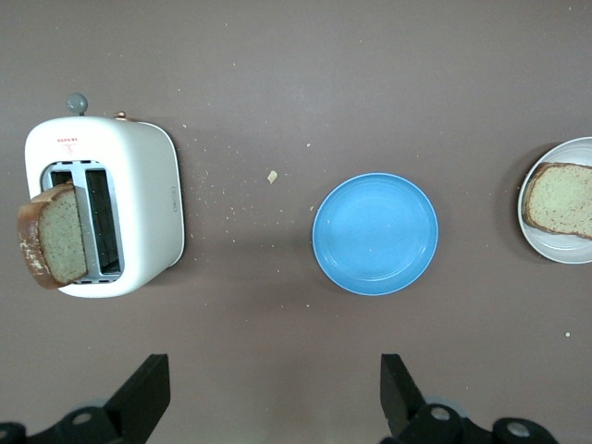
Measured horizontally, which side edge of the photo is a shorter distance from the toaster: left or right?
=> left
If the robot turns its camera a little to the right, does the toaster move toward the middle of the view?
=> no
